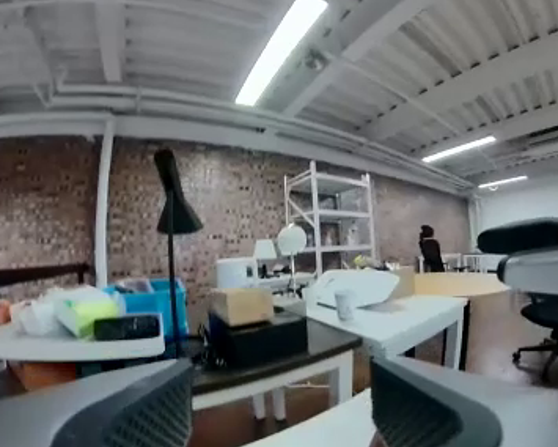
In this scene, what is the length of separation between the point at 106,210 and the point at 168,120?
48.32 inches

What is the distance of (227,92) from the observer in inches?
104.78

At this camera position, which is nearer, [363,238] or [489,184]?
[363,238]

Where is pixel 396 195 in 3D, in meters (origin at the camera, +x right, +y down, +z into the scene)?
(2.290, -0.564, 4.366)

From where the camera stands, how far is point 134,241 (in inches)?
86.90

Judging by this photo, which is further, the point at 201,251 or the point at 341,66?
the point at 201,251

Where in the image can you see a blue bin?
(143, 309)

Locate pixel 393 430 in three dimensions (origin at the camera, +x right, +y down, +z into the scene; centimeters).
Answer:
(4.0, 7.2, 6.1)

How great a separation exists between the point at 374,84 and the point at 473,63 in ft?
3.904

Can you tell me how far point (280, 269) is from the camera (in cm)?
257.4

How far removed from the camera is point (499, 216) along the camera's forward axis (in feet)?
13.891

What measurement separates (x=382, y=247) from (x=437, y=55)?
2.988 m

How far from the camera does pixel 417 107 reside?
2766 mm

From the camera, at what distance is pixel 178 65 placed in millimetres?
2132

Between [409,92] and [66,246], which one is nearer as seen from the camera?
[66,246]

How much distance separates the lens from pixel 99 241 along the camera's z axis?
76.58 inches

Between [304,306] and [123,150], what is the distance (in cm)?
252.7

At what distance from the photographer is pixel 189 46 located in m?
1.916
